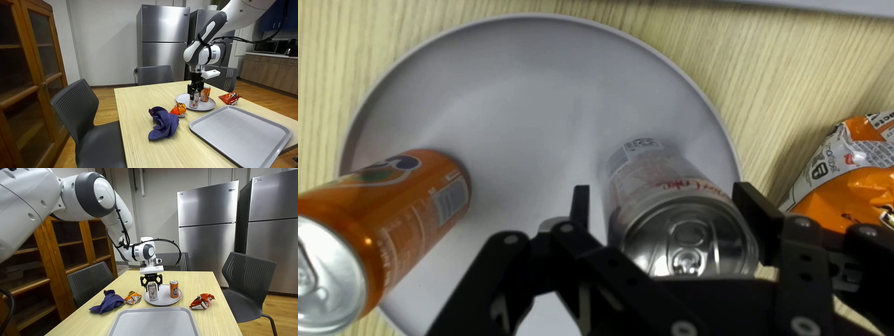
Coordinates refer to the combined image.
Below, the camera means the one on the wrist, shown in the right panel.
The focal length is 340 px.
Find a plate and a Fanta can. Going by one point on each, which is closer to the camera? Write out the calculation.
Plate: pixel (540, 93), depth ≈ 21.2 cm
Fanta can: pixel (396, 219), depth ≈ 15.0 cm
Compare the depths: 15.0 < 21.2
Answer: Fanta can
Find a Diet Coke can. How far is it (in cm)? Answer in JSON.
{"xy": [670, 205], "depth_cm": 12.9}
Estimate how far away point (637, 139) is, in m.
0.214
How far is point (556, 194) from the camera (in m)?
0.230
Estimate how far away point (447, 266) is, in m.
0.244
